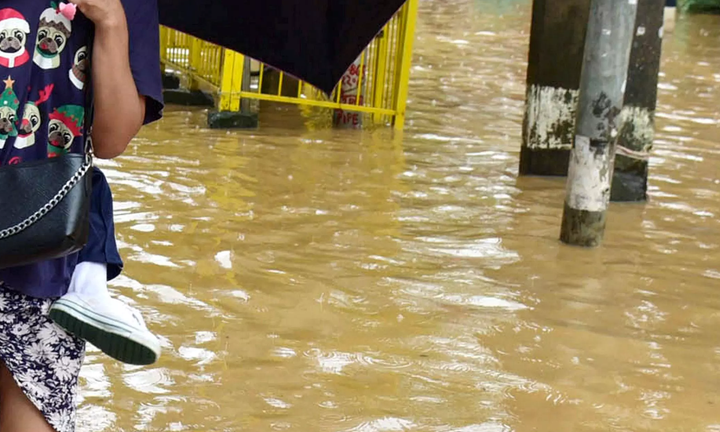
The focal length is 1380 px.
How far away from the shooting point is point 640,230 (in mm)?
6838

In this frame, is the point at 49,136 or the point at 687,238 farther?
the point at 687,238

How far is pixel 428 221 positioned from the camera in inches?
269

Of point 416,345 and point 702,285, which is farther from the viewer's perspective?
point 702,285

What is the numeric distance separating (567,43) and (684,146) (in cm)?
200

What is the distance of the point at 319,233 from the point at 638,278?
57.0 inches

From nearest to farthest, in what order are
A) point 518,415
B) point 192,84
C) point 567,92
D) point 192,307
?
point 518,415
point 192,307
point 567,92
point 192,84

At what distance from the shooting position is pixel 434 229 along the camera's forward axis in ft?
22.0

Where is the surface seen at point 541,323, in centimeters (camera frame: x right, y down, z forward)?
(69, 41, 535)

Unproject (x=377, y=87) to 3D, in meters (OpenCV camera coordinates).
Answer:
(0.12, -0.84, 9.04)

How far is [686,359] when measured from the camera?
5.05 meters

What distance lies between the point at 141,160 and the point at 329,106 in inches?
56.0

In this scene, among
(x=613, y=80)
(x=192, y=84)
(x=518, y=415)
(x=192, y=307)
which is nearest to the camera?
(x=518, y=415)

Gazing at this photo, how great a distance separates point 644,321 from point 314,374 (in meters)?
1.49

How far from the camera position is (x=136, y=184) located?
7.17 metres

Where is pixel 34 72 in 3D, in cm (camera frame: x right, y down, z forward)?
(-60, -26, 249)

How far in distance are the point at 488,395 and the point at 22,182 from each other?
2.46 m

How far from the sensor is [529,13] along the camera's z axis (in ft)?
67.9

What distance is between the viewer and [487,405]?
449 centimetres

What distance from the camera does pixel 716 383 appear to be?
483 centimetres

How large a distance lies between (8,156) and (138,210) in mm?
4174

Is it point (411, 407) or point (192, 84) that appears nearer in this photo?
point (411, 407)

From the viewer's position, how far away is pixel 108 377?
4505 mm
